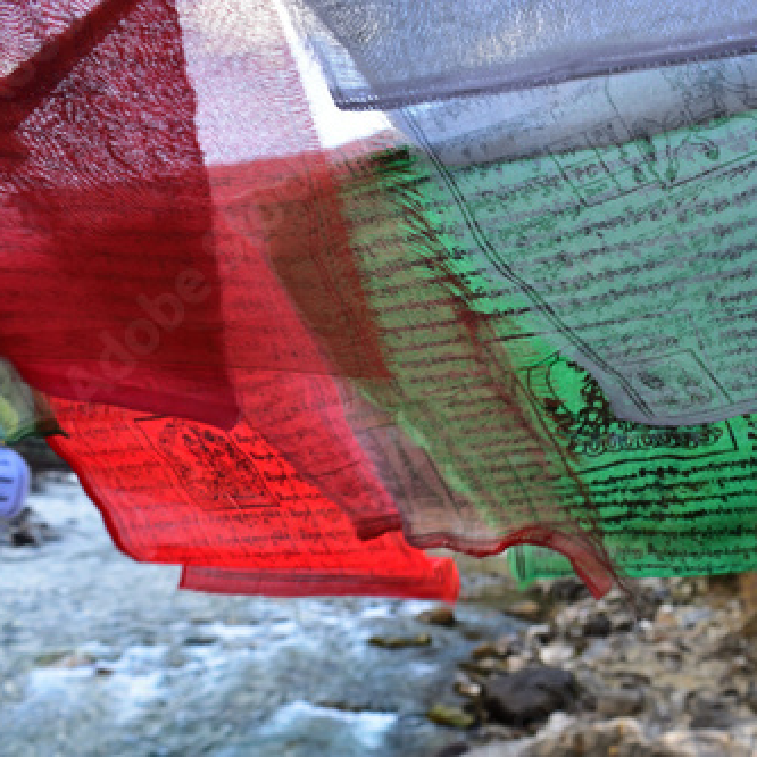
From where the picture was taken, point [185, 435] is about 2.00 metres away.
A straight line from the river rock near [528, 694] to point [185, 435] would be 3.15 metres long.
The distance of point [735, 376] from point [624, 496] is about 0.33 metres.
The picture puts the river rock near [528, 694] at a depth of 4.74 metres.
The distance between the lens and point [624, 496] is 1.71 metres.
